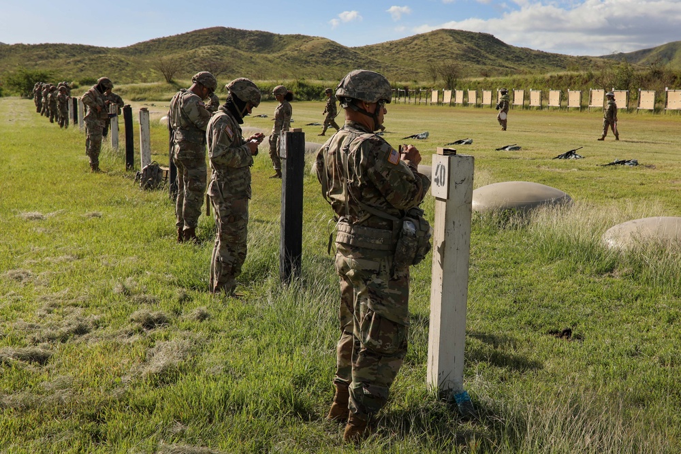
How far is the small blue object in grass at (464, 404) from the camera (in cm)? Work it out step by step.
Edges: (459, 391), (469, 417)
Real size: about 16.2 cm
Size in pixels = sqrt((469 - 459)^2 + (417 - 391)^2) = 28 px
Focal length: about 580 px
Distance from the camera = focal length * real size / size in pixels = 580 * 16.2 / 28 = 335.6 cm
